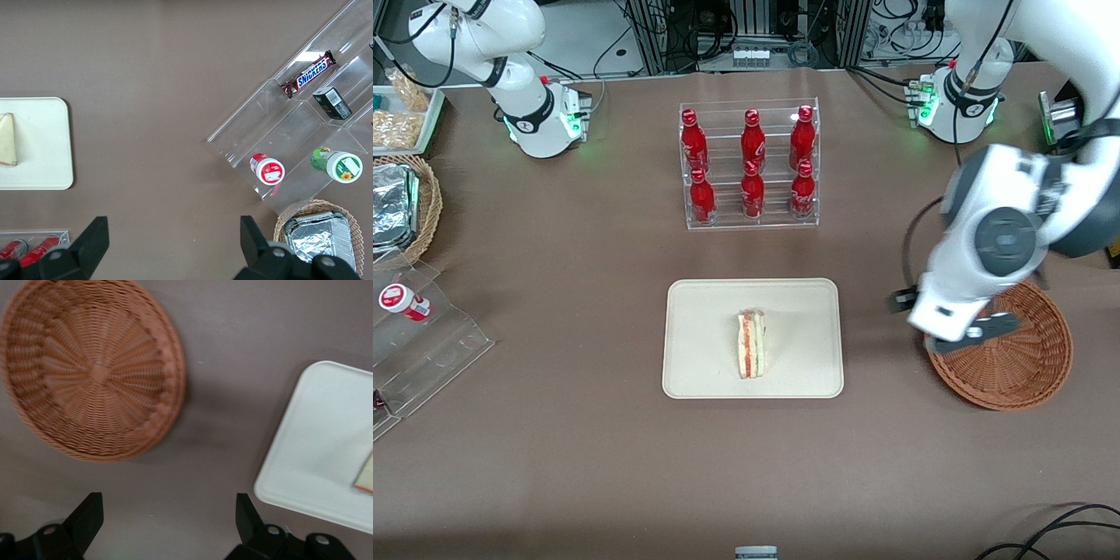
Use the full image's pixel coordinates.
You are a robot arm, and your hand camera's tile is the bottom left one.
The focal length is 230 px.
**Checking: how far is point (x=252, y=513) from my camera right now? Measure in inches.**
4.7

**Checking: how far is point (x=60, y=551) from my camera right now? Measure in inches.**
3.4

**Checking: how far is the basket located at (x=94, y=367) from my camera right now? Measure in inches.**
15.0

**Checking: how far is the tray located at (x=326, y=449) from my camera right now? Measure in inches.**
15.0

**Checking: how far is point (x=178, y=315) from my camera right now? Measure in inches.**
13.7

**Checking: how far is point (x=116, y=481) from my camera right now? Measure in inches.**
18.1

